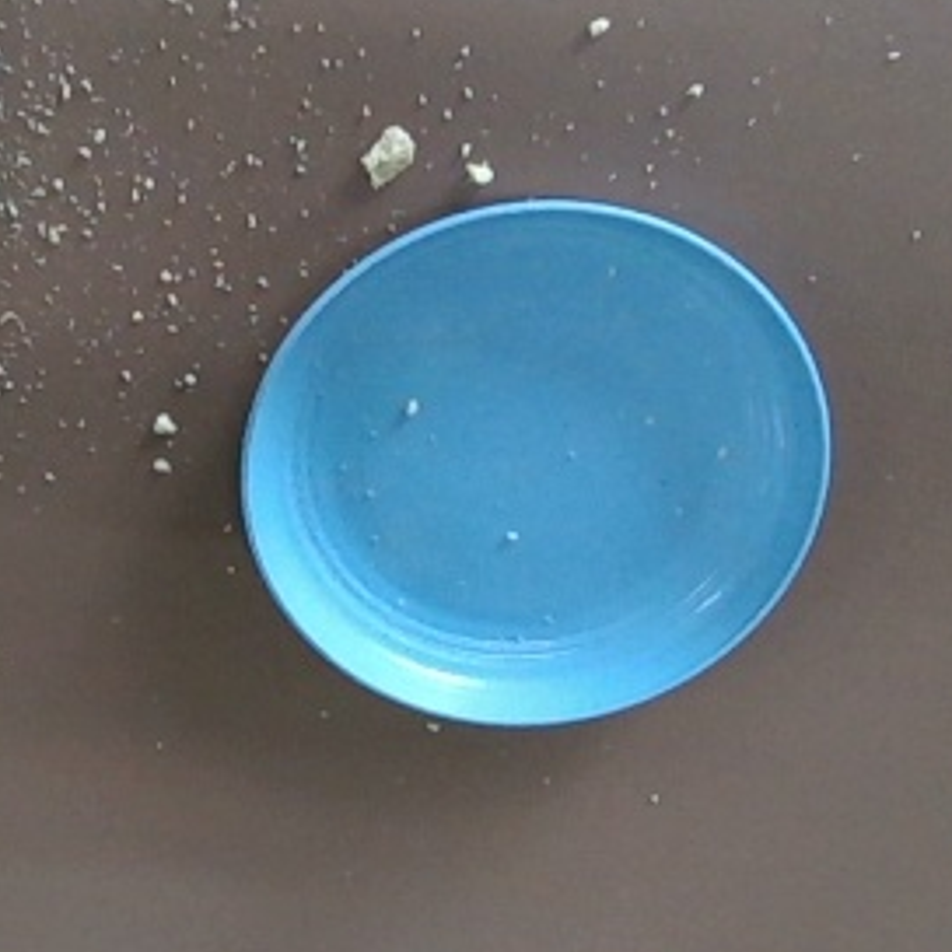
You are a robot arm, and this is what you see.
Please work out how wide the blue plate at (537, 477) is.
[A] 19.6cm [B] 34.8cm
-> A
